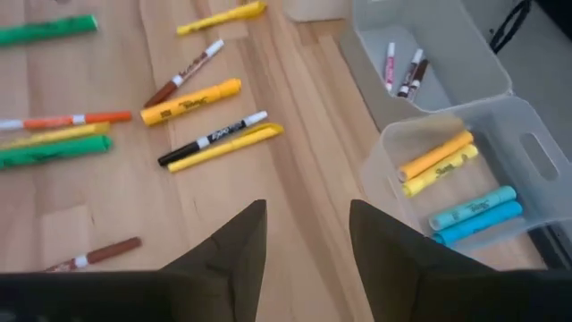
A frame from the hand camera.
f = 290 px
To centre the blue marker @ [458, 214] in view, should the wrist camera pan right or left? Right.
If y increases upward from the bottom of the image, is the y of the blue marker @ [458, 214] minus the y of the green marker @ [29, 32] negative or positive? Negative.
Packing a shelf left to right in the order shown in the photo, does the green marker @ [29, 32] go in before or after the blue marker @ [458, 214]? Before.
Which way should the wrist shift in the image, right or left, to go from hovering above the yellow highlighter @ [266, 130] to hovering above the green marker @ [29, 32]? Left.
